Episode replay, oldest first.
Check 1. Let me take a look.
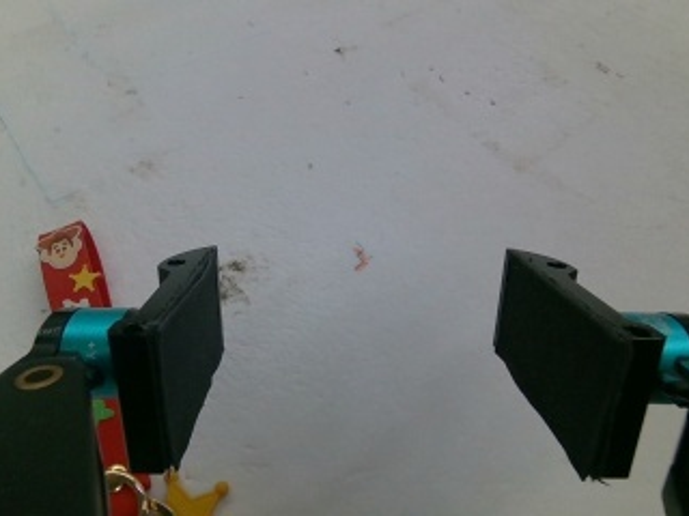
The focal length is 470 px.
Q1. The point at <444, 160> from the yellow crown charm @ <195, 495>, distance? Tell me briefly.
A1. About 17.0 centimetres, straight-line.

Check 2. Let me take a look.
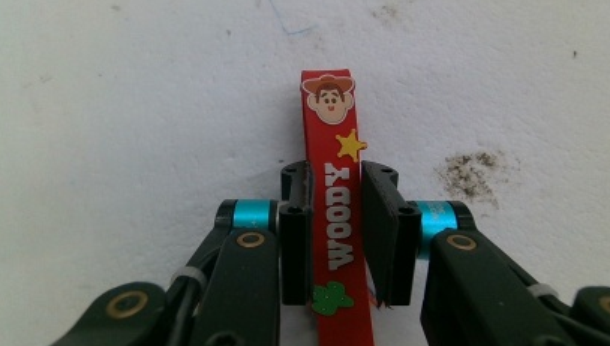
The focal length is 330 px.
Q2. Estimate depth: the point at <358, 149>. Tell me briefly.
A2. About 9.0 centimetres from the camera.

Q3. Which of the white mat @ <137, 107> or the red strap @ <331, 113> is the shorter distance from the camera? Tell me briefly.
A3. That would be the red strap.

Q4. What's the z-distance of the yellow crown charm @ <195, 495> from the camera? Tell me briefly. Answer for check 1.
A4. Maybe 13.9 centimetres.

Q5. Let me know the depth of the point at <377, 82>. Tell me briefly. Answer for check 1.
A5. Approximately 24.7 centimetres.

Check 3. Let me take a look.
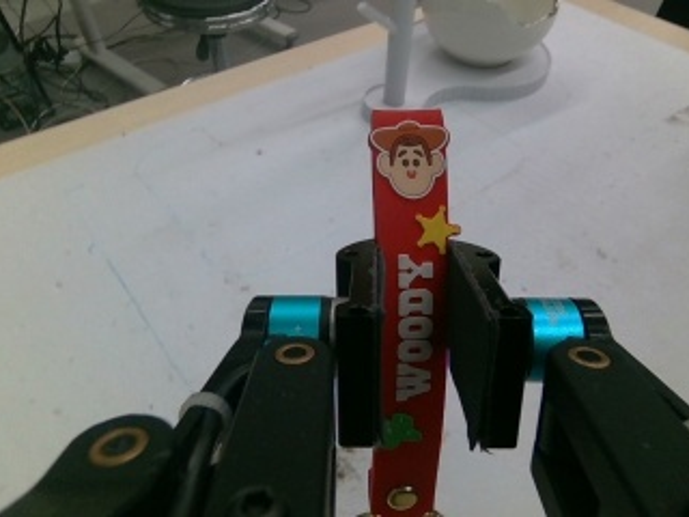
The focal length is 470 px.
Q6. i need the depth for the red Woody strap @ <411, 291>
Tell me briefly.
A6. Roughly 9.5 centimetres.

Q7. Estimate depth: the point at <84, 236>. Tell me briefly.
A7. The point at <84, 236> sits about 33.8 centimetres away.

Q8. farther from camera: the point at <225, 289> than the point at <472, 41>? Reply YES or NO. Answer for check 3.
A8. NO

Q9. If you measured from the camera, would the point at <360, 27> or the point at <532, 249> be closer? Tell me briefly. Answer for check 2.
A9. The point at <532, 249> is nearer the lens.

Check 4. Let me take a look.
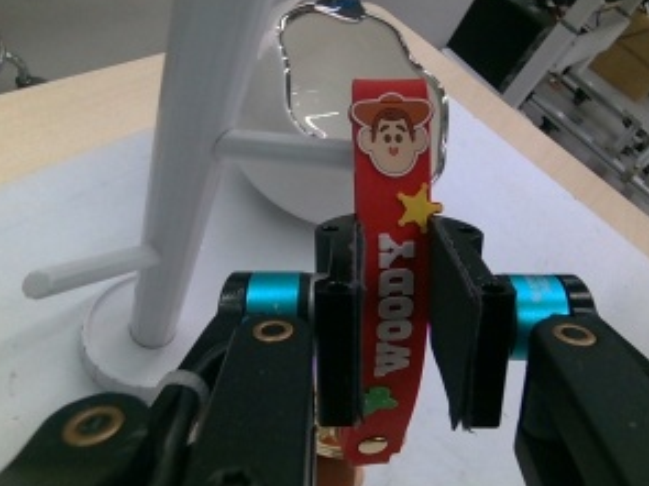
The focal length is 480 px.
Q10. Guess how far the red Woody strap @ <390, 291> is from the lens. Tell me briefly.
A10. That's 9.7 centimetres.

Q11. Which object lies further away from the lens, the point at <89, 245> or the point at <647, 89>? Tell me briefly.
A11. The point at <647, 89>, I'd say.

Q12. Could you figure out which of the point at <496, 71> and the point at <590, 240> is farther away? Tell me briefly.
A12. The more distant is the point at <496, 71>.

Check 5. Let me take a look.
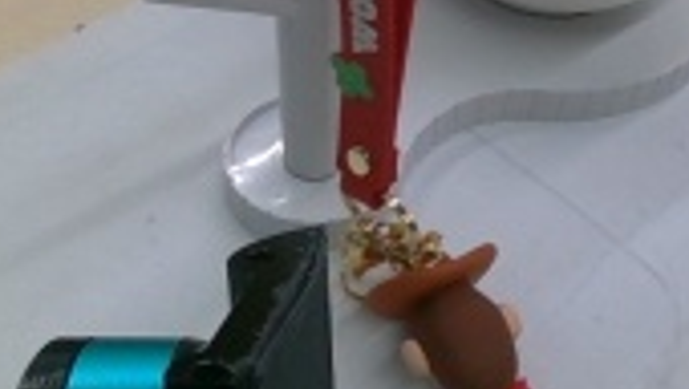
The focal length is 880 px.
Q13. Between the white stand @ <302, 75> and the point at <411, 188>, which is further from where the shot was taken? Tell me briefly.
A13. My answer is the point at <411, 188>.

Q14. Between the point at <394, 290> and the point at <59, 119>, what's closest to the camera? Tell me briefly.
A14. I'd say the point at <394, 290>.

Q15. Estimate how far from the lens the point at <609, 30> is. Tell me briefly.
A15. It's roughly 33.7 centimetres from the lens.

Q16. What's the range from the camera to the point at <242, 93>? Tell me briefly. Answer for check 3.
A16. About 45.8 centimetres from the camera.

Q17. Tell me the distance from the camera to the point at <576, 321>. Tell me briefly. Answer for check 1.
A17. Somewhere near 8.1 centimetres.

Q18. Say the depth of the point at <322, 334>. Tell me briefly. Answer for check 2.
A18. Depth: 8.6 centimetres.

